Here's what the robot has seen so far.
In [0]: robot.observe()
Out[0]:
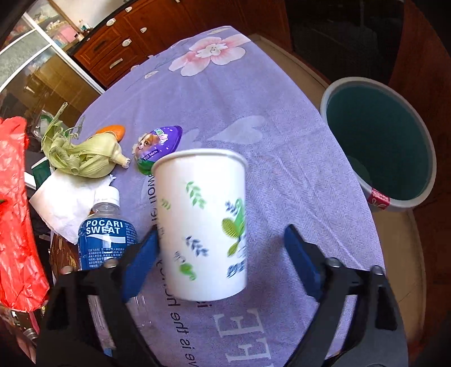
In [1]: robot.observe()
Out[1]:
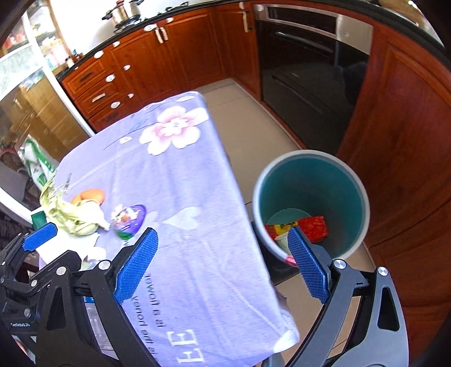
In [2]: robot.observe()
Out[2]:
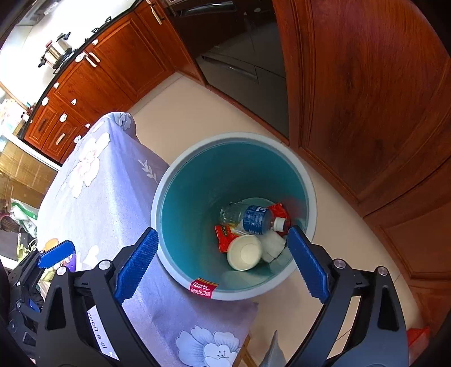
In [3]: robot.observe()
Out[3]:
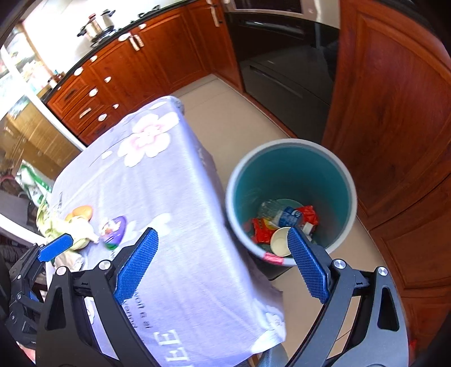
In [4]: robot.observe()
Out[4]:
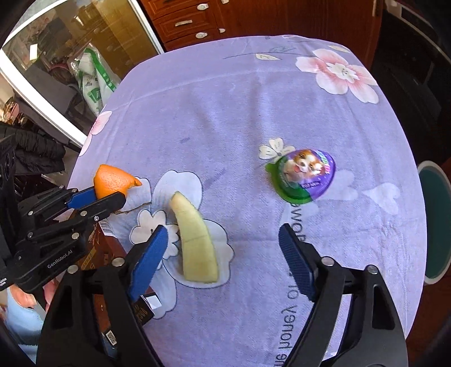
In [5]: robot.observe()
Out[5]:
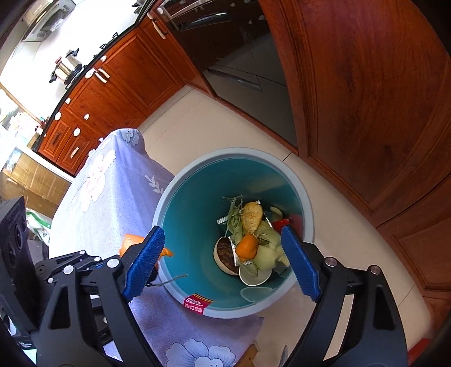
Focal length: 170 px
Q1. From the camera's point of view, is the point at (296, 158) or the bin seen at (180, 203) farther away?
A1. point at (296, 158)

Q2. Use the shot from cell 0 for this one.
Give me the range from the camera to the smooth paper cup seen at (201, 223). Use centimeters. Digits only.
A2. 8.8

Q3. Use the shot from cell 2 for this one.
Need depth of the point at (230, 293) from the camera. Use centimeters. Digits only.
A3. 17.3

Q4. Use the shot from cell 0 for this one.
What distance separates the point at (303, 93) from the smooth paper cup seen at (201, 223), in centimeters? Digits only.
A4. 17.2

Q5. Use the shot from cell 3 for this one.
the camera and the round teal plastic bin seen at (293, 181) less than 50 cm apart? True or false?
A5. true

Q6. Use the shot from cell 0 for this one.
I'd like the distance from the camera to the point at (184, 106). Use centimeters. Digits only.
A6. 21.0

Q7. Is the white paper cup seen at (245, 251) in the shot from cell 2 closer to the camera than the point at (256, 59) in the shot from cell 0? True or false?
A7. false

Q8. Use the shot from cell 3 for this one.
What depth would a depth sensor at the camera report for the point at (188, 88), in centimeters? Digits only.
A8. 124.5

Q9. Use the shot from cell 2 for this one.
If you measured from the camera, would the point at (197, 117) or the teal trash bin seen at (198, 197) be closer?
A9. teal trash bin seen at (198, 197)

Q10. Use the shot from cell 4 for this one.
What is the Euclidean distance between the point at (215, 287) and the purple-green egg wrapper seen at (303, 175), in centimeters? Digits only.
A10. 12.4

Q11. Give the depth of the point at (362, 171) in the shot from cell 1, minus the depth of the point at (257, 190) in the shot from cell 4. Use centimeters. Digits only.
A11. 26.5

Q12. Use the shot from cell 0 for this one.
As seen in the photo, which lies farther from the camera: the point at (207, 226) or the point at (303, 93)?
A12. point at (303, 93)

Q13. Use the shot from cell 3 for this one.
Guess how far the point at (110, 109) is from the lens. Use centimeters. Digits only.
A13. 105.7

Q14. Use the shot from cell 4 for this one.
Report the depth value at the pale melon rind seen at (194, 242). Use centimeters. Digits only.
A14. 14.6

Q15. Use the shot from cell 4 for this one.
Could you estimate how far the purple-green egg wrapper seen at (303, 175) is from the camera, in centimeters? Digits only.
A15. 13.3

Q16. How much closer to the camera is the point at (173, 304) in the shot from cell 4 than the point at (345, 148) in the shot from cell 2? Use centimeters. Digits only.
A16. 19.5

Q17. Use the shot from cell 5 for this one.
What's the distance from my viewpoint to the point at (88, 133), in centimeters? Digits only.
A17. 100.1

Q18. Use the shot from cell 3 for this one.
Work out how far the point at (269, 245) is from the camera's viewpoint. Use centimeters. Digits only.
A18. 44.1

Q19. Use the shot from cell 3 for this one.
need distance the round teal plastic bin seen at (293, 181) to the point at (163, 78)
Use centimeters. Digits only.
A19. 121.5

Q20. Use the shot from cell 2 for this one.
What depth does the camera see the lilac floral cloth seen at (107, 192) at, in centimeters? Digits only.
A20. 23.3

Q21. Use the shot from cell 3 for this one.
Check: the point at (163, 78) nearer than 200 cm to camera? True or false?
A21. true

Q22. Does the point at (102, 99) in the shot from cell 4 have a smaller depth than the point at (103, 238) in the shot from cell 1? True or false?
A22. false

